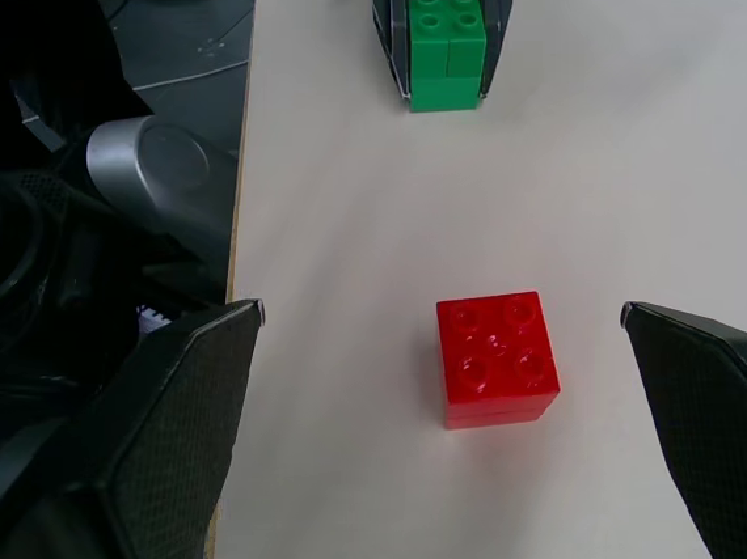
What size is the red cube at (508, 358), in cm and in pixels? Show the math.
True size ≈ 3.1 cm
Edge pixels: (442, 366), (552, 354)
Size in the image = √((552 − 442)² + (366 − 354)²) = 111 px
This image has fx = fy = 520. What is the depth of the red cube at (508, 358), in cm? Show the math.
Depth = focal length × true size / size in the image = 520 × 3.1 / 111 = 14.5 cm
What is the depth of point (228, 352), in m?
0.085
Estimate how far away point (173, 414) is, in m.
0.064
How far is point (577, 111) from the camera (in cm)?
23.1
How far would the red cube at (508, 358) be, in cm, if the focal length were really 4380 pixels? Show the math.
Depth = focal length × true size / size in the image = 4380 × 3.1 / 111 = 122.3 cm
